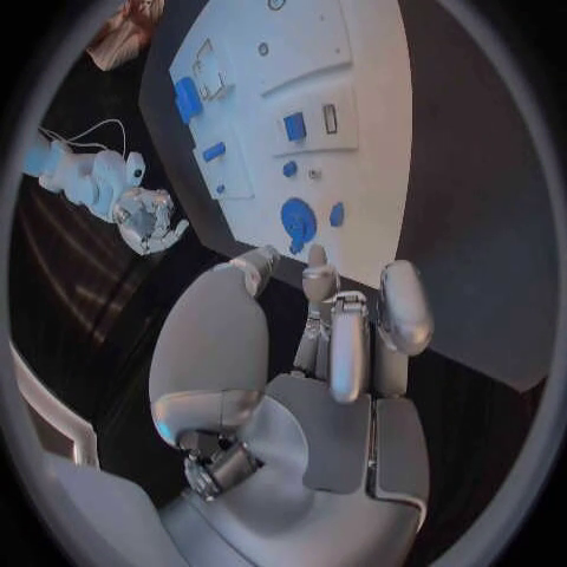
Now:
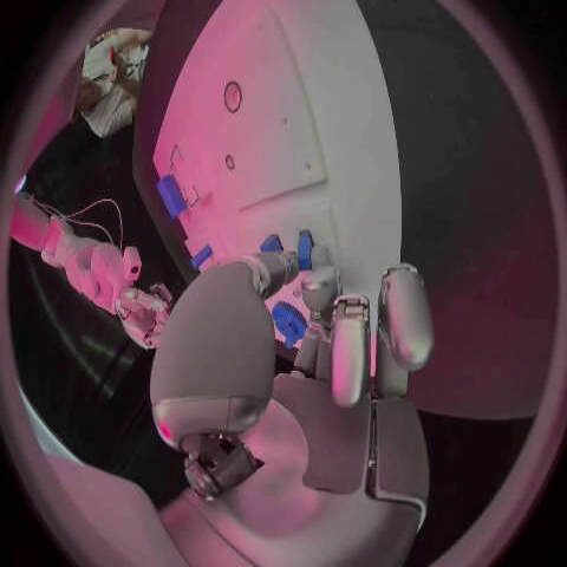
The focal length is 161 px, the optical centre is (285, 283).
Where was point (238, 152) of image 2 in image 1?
[272, 39]
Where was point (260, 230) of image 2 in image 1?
[283, 111]
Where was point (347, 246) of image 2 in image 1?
[366, 123]
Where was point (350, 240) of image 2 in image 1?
[369, 118]
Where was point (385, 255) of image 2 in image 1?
[399, 135]
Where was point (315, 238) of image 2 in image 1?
[338, 112]
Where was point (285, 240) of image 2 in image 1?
[307, 117]
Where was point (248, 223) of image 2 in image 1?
[271, 107]
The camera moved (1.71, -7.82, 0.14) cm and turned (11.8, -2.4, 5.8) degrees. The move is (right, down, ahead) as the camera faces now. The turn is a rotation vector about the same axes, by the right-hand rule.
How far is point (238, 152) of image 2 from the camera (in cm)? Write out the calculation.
In image 1: (272, 39)
Lens distortion: too large to triangulate
Depth ≈ 12.7 cm
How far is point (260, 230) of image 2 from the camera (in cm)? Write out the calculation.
In image 1: (283, 111)
Lens distortion: too large to triangulate
Depth ≈ 17.4 cm
